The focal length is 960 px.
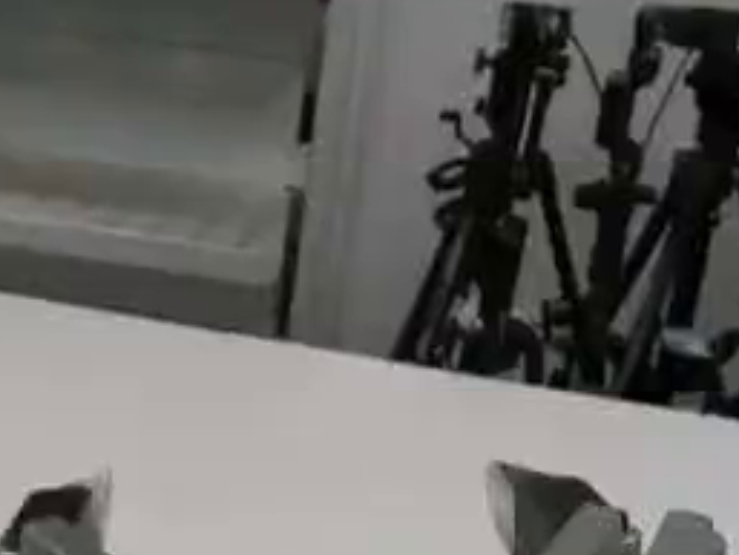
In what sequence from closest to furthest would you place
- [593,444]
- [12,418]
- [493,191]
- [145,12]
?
[12,418]
[593,444]
[493,191]
[145,12]

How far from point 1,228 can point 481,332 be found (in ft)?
2.000

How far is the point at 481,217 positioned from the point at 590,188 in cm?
15.0

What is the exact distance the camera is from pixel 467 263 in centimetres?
119.5

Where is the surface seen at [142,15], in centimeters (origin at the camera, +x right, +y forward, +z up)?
(-35.1, 144.4, 40.1)

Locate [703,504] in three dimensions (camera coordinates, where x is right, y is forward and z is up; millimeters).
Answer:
(177, 523, -122)

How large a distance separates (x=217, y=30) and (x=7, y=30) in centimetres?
33.7

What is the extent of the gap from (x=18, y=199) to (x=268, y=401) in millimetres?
812

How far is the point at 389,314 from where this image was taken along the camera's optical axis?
5.432ft

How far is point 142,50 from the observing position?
1456mm

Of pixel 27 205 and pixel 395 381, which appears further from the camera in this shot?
pixel 27 205

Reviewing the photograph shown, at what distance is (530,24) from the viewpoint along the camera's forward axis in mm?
1108

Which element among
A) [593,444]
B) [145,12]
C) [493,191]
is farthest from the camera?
[145,12]

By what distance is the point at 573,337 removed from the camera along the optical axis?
1258mm

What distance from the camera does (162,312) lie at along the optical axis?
1.537 meters

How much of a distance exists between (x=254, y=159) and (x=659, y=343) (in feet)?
2.142

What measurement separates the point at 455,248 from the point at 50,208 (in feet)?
1.740

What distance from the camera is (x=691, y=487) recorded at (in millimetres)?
542

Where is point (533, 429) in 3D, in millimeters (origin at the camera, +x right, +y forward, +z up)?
(98, 588, -93)

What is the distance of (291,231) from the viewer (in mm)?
1027

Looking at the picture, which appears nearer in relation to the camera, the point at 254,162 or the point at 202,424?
the point at 202,424

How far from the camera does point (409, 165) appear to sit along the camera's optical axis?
1604 mm

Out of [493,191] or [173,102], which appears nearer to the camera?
[493,191]
